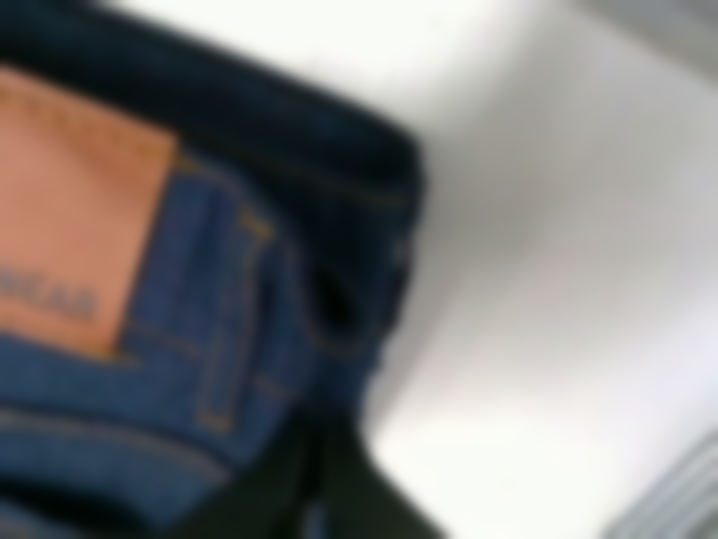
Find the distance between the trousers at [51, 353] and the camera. 6.9 in
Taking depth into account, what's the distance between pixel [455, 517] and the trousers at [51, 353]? 5.8 in
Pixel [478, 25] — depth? 6.3 in
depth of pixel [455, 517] 9.4 in
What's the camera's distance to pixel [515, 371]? 8.1 in
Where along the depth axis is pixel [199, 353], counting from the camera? 6.9 in
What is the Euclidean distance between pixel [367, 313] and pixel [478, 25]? 2.7 in
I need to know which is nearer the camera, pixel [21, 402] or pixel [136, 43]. pixel [136, 43]
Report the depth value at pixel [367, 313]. 6.3 in
